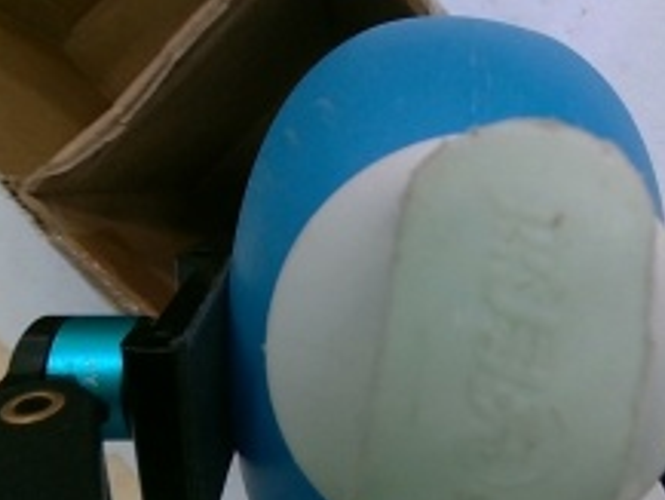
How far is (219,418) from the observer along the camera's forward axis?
0.089m

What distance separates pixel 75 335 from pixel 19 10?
0.235 m

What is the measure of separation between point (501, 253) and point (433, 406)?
0.052ft

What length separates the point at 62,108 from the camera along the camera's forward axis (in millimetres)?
243

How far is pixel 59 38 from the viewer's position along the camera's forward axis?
1.020 ft

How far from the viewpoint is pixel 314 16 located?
0.227 metres

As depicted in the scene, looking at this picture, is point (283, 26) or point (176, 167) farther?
point (176, 167)

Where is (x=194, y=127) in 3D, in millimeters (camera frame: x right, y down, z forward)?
(-45, -40, 222)

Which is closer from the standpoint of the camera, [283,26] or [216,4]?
[216,4]

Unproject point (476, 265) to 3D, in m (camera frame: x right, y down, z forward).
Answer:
(0.013, 0.001, 0.061)

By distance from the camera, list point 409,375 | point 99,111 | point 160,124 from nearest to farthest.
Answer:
point 409,375 → point 160,124 → point 99,111

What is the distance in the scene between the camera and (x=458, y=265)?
0.061 metres

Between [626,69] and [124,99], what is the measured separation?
0.795ft

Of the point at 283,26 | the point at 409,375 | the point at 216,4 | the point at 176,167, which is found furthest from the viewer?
the point at 176,167

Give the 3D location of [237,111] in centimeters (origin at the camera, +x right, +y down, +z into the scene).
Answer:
(-3.5, -5.1, 25.2)

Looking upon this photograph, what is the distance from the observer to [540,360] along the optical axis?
2.41 inches

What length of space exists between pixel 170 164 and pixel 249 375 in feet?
0.523

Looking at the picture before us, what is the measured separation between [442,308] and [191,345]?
3.2 centimetres

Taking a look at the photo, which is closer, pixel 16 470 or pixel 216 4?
pixel 16 470

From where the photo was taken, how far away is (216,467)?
0.287 ft

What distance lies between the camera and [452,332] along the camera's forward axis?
2.43 inches

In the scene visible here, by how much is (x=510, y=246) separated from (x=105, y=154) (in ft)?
0.419

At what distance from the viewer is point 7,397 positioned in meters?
0.073
